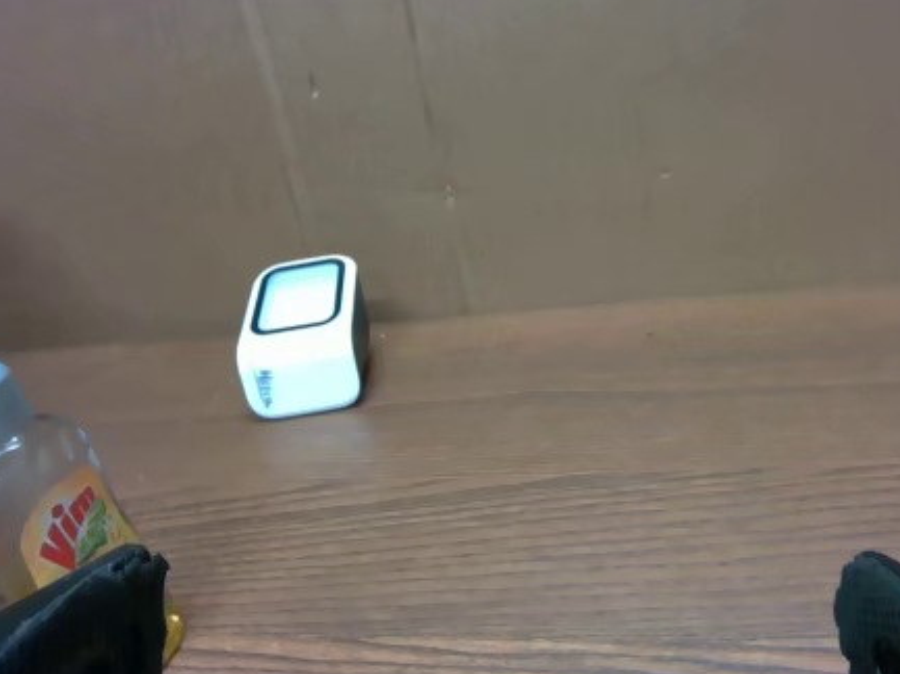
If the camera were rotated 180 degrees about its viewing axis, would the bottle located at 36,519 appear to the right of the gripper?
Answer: Yes.
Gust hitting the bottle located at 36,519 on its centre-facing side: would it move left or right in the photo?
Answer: Left.
